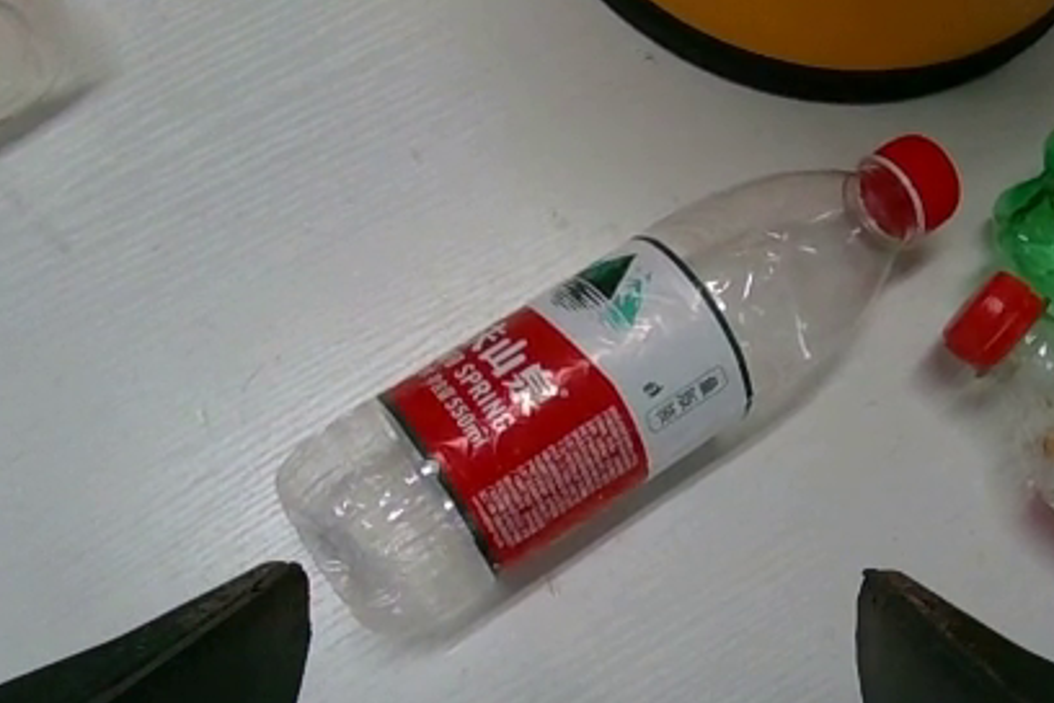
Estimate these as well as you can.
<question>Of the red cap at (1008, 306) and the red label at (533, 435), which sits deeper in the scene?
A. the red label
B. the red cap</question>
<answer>B</answer>
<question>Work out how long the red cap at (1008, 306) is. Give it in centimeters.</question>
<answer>2.9 cm</answer>
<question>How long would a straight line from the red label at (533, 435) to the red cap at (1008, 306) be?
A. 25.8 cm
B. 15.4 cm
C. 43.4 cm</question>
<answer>B</answer>
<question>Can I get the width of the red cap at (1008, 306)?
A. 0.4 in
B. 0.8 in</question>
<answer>B</answer>
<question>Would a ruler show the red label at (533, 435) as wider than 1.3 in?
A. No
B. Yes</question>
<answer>B</answer>
